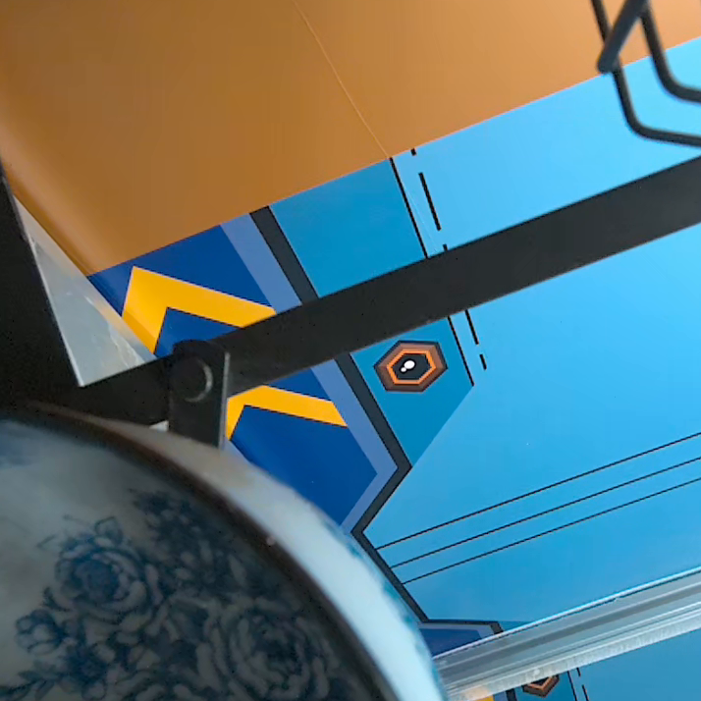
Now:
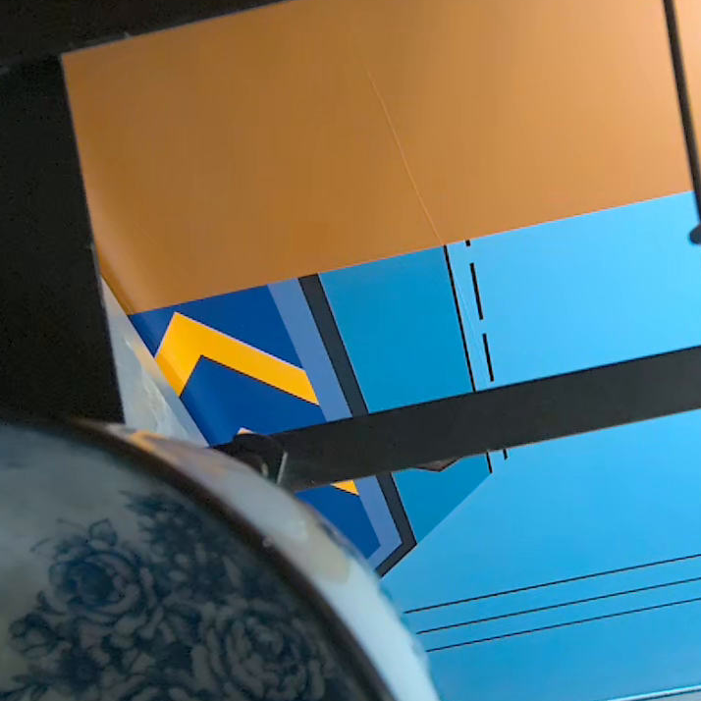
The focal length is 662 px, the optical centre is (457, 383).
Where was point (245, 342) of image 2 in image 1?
[209, 287]
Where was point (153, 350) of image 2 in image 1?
[118, 307]
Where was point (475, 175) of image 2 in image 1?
[409, 77]
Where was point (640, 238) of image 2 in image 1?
[583, 119]
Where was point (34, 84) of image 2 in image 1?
out of view
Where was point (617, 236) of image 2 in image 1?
[562, 122]
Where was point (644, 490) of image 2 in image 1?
[626, 381]
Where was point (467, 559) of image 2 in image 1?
[464, 475]
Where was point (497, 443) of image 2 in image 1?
[435, 312]
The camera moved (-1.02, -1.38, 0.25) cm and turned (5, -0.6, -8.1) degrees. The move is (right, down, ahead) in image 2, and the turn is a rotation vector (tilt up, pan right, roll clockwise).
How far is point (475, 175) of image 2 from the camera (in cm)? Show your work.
Match in image 1: (409, 77)
Lens distortion: small, but non-square pixels can throw off triangulation
Estimated depth ≈ 29.9 cm
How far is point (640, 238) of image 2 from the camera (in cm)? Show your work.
Match in image 1: (583, 119)
Lens distortion: small, but non-square pixels can throw off triangulation
Estimated depth ≈ 33.2 cm
